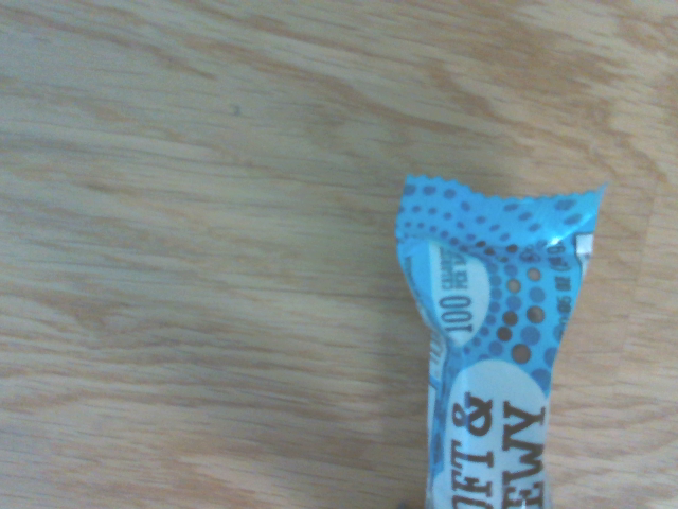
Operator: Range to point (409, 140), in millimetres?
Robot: 146 mm
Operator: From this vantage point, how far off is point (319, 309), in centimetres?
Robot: 14.6 cm
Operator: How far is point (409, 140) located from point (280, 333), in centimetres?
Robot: 5.3 cm
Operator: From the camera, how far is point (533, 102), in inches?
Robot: 5.9 in
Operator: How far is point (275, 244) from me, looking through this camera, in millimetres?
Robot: 144 mm
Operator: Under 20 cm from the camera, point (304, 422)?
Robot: yes
